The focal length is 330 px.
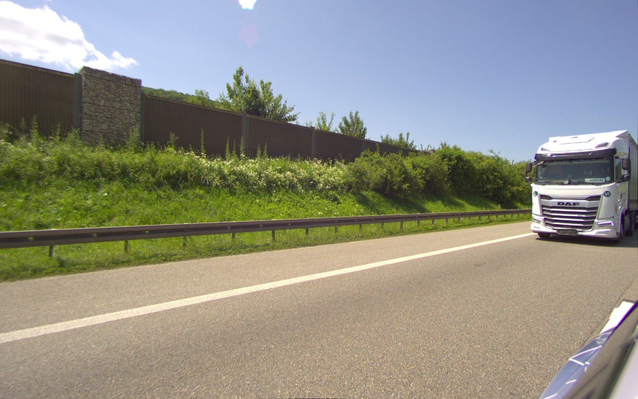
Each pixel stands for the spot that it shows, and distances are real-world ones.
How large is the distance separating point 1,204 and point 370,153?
17.5 metres

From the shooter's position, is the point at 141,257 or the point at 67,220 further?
the point at 67,220

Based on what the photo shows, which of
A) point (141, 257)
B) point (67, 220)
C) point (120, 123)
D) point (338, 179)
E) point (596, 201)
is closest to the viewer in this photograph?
point (141, 257)

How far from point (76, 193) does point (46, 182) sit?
88 cm

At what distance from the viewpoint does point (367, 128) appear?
28.3 metres

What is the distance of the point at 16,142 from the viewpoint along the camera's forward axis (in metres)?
9.92

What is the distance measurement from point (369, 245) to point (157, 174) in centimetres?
791

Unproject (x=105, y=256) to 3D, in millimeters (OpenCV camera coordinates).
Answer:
(-4325, 1210, 6824)

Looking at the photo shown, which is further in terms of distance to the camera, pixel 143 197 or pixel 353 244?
pixel 143 197

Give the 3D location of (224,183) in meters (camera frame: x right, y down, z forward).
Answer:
(-3.73, -0.50, 13.63)

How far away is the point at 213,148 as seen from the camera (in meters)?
16.4

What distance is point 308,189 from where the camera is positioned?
53.6ft

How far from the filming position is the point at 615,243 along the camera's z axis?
1104 cm

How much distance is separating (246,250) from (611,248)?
425 inches

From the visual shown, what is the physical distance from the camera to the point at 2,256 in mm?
6127

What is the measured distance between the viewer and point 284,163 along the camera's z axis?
16.5 metres

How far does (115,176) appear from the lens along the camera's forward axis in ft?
37.5

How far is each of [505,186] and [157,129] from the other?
1148 inches

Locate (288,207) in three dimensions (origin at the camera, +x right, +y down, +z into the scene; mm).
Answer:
(-1116, 517, 14330)

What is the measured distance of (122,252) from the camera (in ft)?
24.2

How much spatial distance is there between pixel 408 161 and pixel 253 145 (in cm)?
1061

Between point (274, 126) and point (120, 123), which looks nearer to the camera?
point (120, 123)

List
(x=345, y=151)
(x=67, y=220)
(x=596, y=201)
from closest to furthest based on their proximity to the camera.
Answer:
(x=67, y=220) < (x=596, y=201) < (x=345, y=151)
